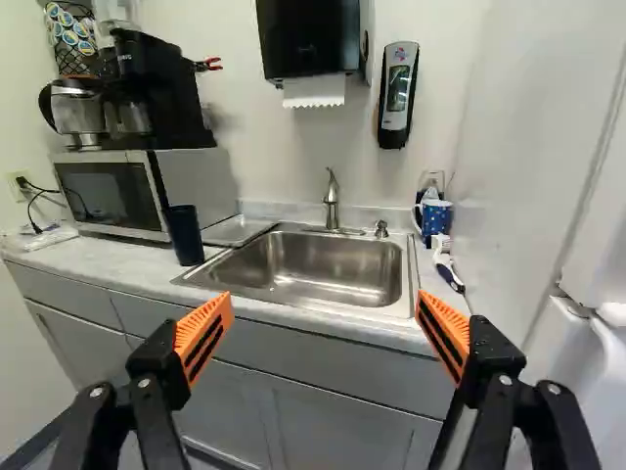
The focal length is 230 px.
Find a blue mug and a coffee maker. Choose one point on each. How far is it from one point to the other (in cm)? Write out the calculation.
Blue mug: pixel (435, 211), depth ≈ 72.8 cm
Coffee maker: pixel (151, 102), depth ≈ 75.8 cm
Offset across the image ≈ 99.9 cm
Depth offset = 75.8 − 72.8 = 3.0 cm
Total distance = √(offset across the image² + depth offset²) = √(99.9² + 3.0²) = 99.9 cm
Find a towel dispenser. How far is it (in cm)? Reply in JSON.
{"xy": [309, 38], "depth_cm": 61.5}
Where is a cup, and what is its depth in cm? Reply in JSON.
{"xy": [181, 217], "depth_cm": 61.6}
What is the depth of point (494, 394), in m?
0.097
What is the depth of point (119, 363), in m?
0.799
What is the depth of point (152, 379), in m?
0.102
